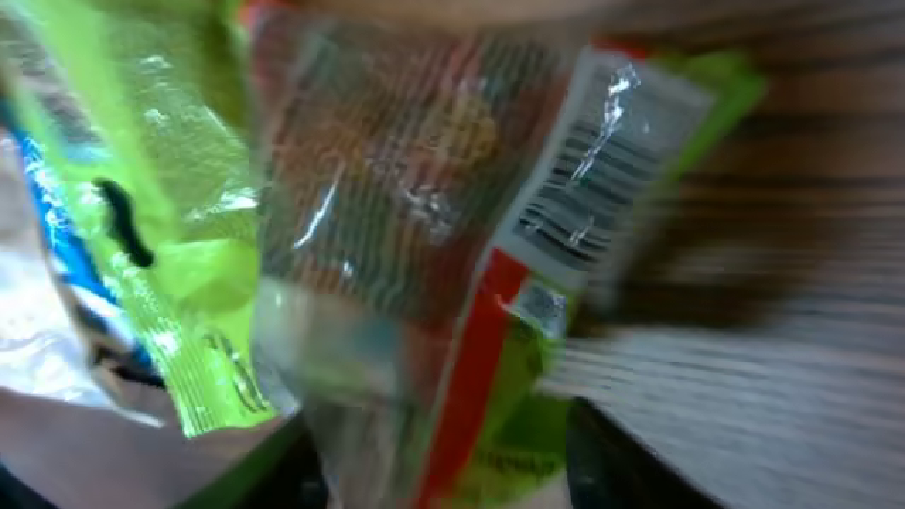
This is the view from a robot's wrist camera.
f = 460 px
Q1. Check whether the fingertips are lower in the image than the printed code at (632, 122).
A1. yes

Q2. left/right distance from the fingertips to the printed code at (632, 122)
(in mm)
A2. right: 30 mm

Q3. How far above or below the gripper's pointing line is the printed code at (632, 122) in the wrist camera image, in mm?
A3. up: 59 mm

